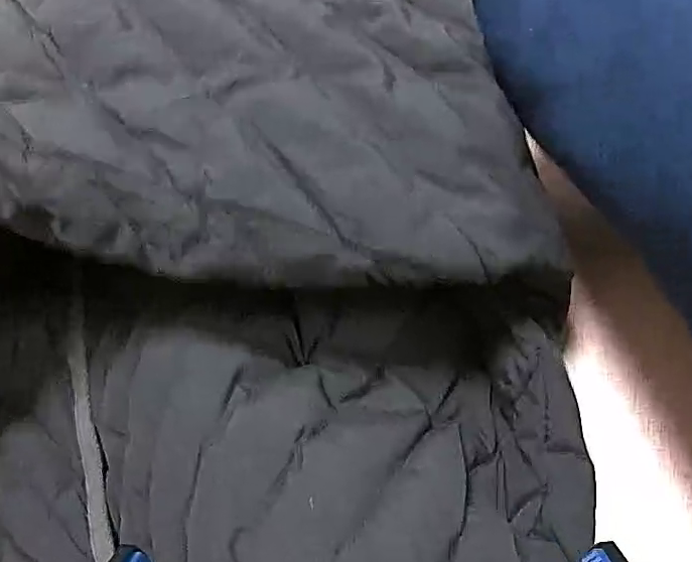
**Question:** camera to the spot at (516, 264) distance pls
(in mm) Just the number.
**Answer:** 154

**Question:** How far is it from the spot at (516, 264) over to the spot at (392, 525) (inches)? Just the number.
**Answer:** 2.9

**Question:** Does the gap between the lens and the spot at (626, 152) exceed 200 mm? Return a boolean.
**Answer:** False

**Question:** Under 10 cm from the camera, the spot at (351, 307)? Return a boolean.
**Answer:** False

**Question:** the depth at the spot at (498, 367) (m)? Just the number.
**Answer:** 0.175

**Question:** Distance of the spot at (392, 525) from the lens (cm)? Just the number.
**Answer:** 14.4

